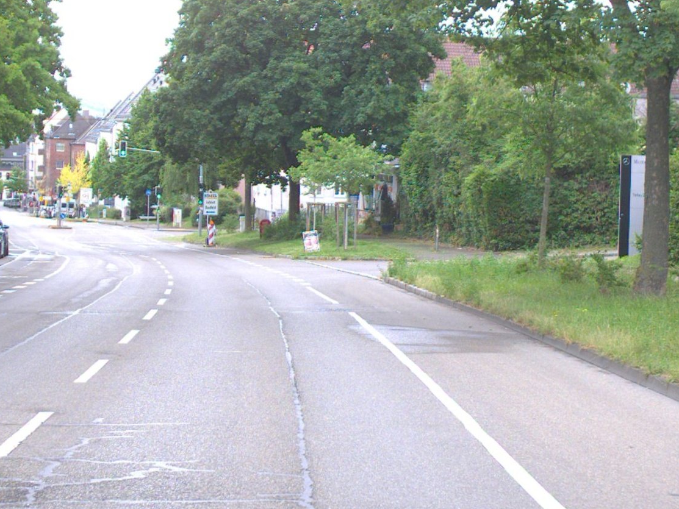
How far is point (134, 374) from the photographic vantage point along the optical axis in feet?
67.3

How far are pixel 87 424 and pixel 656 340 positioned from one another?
8.96m

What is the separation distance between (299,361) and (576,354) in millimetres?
3851

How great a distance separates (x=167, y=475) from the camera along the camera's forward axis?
12652 mm

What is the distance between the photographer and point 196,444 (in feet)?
47.3

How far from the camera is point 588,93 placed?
132ft

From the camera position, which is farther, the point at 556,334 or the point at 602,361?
the point at 556,334

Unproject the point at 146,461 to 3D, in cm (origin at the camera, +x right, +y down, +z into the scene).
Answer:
(-124, 132, 1341)

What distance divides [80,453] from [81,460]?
427 millimetres

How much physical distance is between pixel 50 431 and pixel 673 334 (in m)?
10.3

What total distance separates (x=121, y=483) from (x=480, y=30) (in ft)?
76.6

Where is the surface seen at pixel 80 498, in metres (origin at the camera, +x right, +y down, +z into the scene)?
(-1.44, 1.35, 11.60)

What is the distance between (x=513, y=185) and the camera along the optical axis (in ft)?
250

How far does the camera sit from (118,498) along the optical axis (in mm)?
11646

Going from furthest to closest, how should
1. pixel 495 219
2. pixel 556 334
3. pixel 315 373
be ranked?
pixel 495 219
pixel 556 334
pixel 315 373

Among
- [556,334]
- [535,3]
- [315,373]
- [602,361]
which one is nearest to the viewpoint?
[315,373]

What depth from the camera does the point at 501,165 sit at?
7732 cm

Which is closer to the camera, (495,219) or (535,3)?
(535,3)

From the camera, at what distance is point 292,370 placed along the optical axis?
21443 mm

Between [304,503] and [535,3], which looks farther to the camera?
[535,3]

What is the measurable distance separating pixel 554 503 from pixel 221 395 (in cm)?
710

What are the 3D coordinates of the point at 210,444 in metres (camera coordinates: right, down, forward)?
(-0.89, 1.30, 14.38)

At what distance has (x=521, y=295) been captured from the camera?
117 ft
